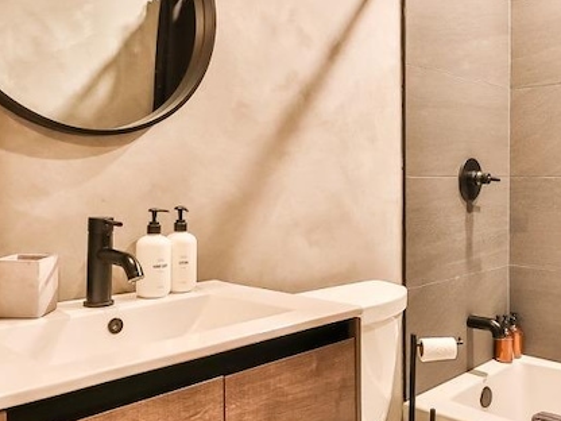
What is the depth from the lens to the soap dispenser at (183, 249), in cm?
136.2
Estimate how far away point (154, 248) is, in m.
1.29
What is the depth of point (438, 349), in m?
1.92
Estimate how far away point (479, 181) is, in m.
2.40
